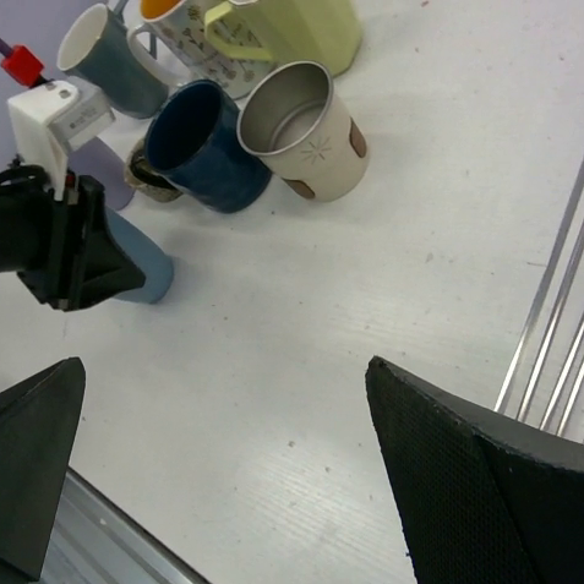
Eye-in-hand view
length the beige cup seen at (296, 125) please roughly 10.6cm
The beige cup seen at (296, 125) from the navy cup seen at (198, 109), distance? roughly 9.6cm
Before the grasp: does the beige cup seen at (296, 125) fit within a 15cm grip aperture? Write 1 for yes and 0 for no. 1
